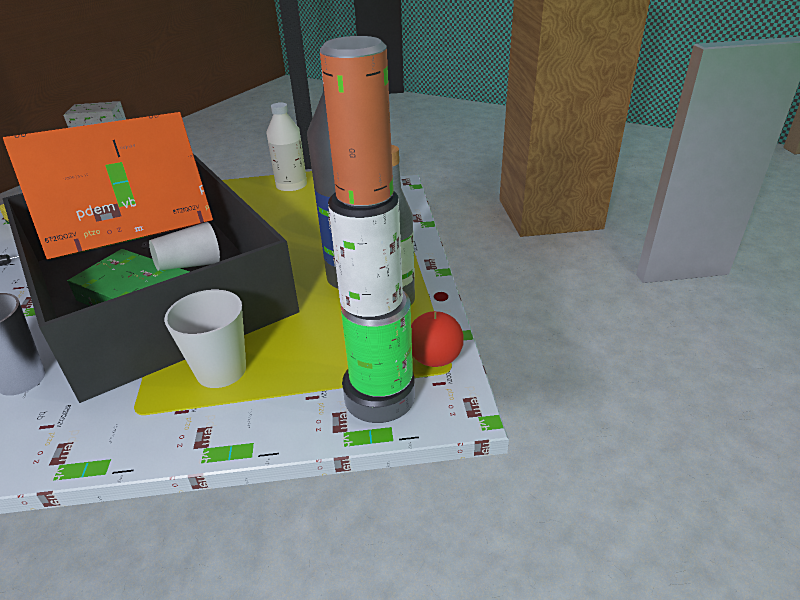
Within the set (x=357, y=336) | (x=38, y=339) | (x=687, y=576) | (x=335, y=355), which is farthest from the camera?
(x=687, y=576)

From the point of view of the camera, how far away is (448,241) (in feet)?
7.698

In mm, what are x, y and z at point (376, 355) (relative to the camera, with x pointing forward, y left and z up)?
(606, 25, -58)

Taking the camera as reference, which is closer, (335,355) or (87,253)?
(335,355)

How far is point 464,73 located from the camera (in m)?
3.678

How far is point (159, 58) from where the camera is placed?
343.6 centimetres

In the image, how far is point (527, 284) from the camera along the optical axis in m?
2.085

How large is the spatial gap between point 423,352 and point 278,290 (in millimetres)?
232

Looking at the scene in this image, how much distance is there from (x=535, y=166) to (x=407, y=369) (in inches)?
67.30

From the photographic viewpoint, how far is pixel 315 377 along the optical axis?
0.728m

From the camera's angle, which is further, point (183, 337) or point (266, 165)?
point (266, 165)

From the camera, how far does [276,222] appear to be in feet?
3.470

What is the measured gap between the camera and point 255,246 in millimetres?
881

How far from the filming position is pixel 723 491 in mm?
1376

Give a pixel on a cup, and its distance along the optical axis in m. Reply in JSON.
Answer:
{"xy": [185, 248], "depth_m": 0.852}

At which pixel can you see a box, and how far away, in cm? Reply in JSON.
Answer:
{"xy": [108, 182], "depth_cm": 80.2}

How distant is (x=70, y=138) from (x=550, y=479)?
48.43 inches

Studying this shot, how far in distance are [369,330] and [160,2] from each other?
3.537 meters

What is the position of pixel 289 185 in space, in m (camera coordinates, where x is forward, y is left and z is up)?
(1.154, 0.221, 0.229)
